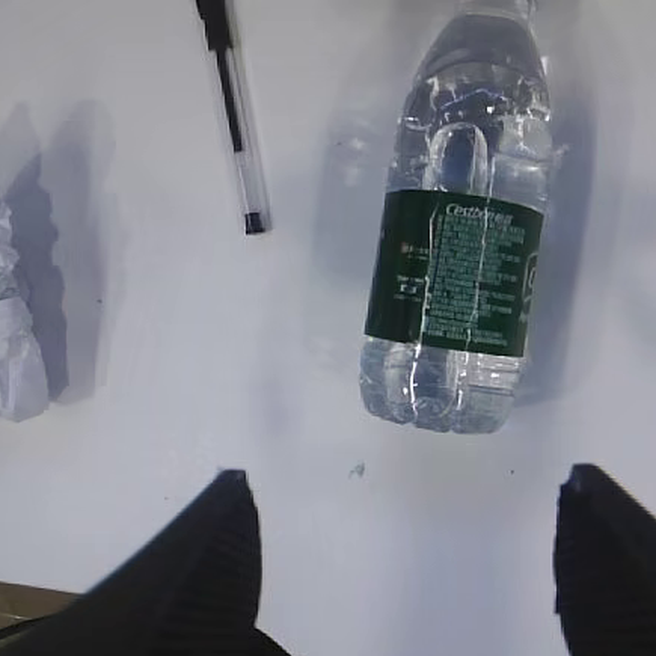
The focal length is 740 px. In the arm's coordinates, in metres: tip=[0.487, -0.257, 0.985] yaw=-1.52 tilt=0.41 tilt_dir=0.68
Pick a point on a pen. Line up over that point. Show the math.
Pen: pixel (257, 219)
Spot straight below the gripper: (494, 367)
Offset right in the image: about -0.111 m
Offset up in the image: about 0.055 m
Image right, in the arm's axes = (cos(yaw), sin(yaw)) = (cos(-1.52), sin(-1.52)) = (0.051, -0.999)
Image up, in the arm's axes = (-sin(yaw), cos(yaw)) = (0.999, 0.051)
Move = offset right * image right + offset up * image up = -0.111 * (0.051, -0.999) + 0.055 * (0.999, 0.051) = (0.049, 0.114) m
New position = tip + move = (0.487, -0.257) + (0.049, 0.114) = (0.536, -0.143) m
Distance to move = sqrt(0.049^2 + 0.114^2) = 0.124 m
Lined up to begin with (within 0.02 m)? 0.124 >= 0.02, so no
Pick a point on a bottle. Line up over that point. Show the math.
Bottle: pixel (451, 300)
Spot straight below the gripper: (494, 367)
Offset right in the image: about -0.015 m
Offset up in the image: about 0.023 m
Image right, in the arm's axes = (cos(yaw), sin(yaw)) = (cos(-1.52), sin(-1.52)) = (0.051, -0.999)
Image up, in the arm's axes = (-sin(yaw), cos(yaw)) = (0.999, 0.051)
Move = offset right * image right + offset up * image up = -0.015 * (0.051, -0.999) + 0.023 * (0.999, 0.051) = (0.022, 0.016) m
New position = tip + move = (0.487, -0.257) + (0.022, 0.016) = (0.509, -0.241) m
Distance to move = sqrt(0.022^2 + 0.016^2) = 0.027 m
Lined up to begin with (within 0.02 m)? 0.027 >= 0.02, so no
